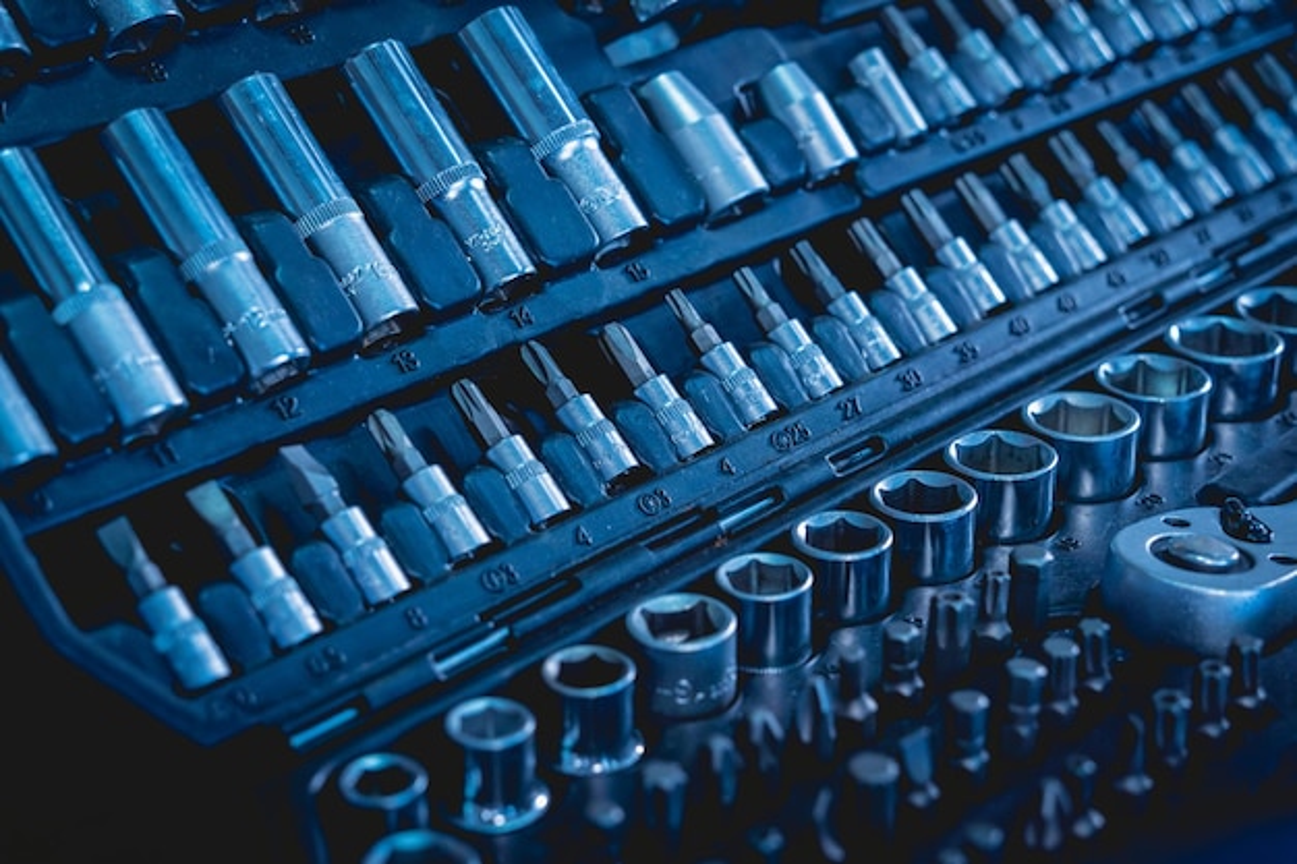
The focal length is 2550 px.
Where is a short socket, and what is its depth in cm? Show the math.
Location: (686, 653)
Edge pixels: (672, 595), (701, 715)
Apparent span = sqrt((701 - 672)^2 + (715 - 595)^2) = 123 px
Actual span: about 2.3 cm
Depth = focal length * actual span / apparent span = 2550 * 2.3 / 123 = 47.7 cm
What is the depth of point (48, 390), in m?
0.462
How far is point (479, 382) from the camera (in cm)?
52.0
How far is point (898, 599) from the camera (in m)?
0.510
